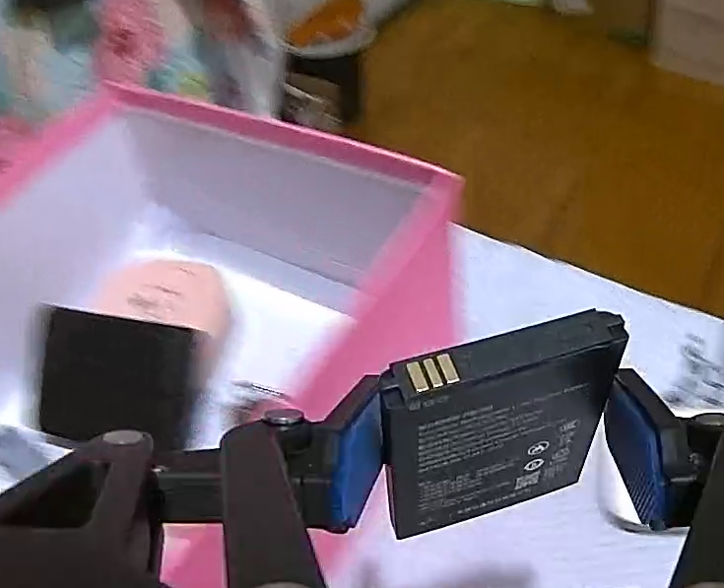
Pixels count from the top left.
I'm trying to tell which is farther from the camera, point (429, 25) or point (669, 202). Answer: point (429, 25)
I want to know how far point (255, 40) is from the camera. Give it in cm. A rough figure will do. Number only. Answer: 126
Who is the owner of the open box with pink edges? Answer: The photo does not show who owns the box.
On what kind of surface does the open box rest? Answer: A white surface, likely a tabletop.
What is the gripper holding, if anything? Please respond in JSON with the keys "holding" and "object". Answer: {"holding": true, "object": "black rectangular battery with gold contacts"}
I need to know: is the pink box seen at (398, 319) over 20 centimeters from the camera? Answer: yes
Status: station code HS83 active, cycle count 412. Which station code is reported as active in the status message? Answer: HS83
